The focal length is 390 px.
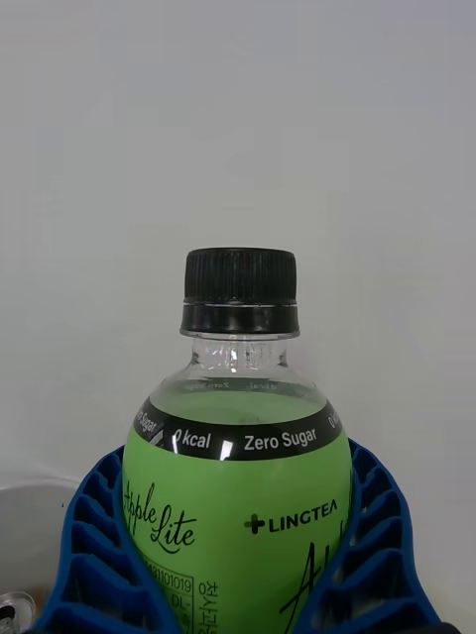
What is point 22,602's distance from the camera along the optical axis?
0.333m

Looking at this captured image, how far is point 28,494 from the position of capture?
1.025 ft

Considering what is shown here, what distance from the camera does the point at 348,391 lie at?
0.221 meters

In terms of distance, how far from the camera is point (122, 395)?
26.5 centimetres

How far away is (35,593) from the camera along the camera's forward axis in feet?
1.146

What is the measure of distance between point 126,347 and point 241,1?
0.677 ft

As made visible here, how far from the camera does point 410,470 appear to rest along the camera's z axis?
0.220 meters

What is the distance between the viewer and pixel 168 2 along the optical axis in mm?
208

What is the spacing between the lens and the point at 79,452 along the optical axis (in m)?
0.285

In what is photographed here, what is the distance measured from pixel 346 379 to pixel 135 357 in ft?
0.439

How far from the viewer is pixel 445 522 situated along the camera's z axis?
22.2cm

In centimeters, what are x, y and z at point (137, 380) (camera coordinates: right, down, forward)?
(-6.6, 4.2, 26.0)

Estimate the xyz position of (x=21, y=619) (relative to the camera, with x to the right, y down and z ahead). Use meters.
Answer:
(-0.179, 0.252, 0.322)

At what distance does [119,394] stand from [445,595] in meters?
0.238

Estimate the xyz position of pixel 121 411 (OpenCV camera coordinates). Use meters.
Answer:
(-0.080, 0.065, 0.269)
